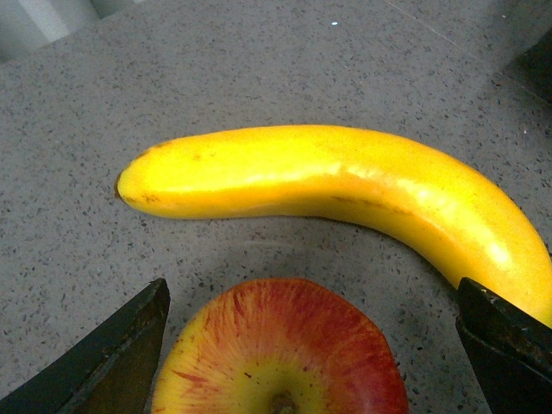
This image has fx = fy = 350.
the apple seen at <285, 354>/the point at <373, 56> farther from lens: the point at <373, 56>
more distant: the point at <360, 149> or the point at <466, 90>: the point at <466, 90>
true distance the apple seen at <285, 354> to the point at <373, 56>: 0.200 m
the point at <178, 306> z-depth: 0.152 m
the point at <122, 249> vs the point at <470, 319> closest: the point at <470, 319>
viewer distance to the point at <169, 383>: 0.083 m
